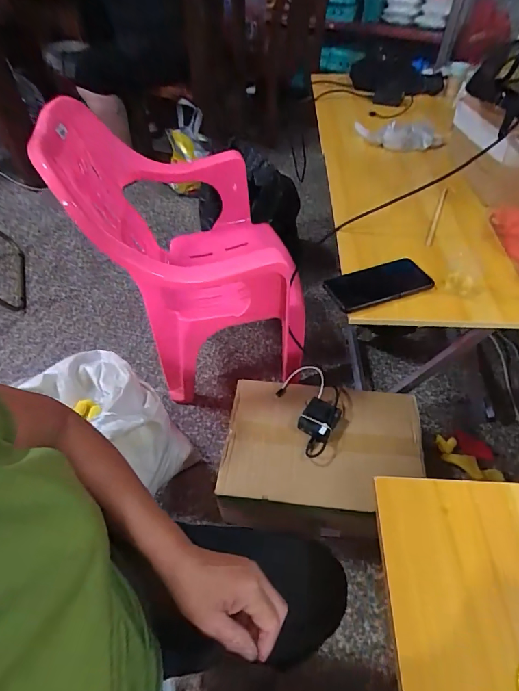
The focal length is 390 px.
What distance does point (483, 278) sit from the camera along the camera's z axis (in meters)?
0.600

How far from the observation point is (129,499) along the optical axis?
401mm

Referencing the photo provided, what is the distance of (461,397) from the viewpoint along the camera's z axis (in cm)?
109.7

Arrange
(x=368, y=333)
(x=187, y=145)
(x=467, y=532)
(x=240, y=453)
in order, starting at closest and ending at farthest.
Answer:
(x=467, y=532) < (x=240, y=453) < (x=368, y=333) < (x=187, y=145)

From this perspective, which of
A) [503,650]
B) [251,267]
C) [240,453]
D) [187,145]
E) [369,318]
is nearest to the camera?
[503,650]

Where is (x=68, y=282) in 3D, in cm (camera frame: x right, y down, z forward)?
(-72.8, -23.9, 149.0)

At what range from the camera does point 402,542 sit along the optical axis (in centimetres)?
41.6

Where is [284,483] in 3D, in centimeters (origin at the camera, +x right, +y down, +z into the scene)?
(5.0, 27.6, 78.0)

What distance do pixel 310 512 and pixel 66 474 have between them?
0.579m

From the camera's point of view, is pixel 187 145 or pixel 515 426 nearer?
pixel 515 426

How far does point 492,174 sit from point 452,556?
0.658m

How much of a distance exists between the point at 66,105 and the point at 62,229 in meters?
1.018

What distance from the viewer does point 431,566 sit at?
1.325 feet

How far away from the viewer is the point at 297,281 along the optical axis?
916 mm

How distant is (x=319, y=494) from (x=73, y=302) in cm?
111.2

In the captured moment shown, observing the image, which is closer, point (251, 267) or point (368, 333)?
point (251, 267)

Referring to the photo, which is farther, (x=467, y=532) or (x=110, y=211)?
(x=110, y=211)

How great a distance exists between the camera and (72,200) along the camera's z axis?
2.055 feet

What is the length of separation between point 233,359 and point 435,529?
85.6 cm

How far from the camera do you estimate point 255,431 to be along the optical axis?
86.4cm

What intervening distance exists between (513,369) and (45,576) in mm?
1287

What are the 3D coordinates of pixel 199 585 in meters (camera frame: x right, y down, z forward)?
(-0.056, 0.223, 0.362)

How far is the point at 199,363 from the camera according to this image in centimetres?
121.1
